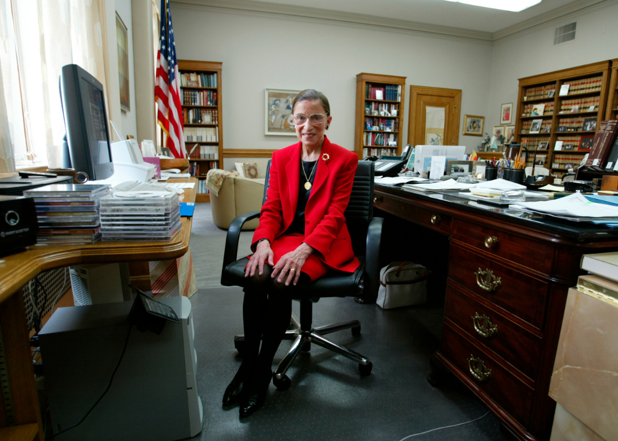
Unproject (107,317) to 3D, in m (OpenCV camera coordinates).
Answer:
(-0.65, 0.31, 1.12)

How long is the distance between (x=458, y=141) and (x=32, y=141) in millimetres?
7057

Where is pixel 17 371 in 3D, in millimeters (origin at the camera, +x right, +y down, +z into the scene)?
(-696, 360, 828)

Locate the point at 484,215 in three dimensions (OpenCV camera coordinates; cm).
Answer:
(62, -2, 121)

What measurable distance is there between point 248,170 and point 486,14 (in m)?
4.76

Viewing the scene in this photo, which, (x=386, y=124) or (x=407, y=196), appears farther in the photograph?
(x=386, y=124)

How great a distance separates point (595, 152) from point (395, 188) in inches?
42.7

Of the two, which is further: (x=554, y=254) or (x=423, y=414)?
(x=423, y=414)

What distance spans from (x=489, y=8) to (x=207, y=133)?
4.98 metres

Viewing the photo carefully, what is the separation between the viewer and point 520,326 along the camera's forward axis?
3.59 feet

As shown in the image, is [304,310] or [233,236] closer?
[233,236]

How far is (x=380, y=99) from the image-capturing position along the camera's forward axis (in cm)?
625

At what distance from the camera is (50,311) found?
5.06 feet

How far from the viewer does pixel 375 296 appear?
1301 millimetres

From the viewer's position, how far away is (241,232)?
413 centimetres

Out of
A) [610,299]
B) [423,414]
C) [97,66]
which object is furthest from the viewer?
[97,66]

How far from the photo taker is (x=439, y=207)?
145 centimetres

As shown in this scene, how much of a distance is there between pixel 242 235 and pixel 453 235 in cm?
287

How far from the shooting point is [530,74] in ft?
20.2

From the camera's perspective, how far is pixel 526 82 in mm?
6027

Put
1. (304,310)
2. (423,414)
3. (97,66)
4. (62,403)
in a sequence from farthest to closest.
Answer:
(97,66) > (304,310) > (423,414) > (62,403)

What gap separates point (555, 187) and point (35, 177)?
2.23m

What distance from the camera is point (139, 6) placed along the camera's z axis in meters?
3.48
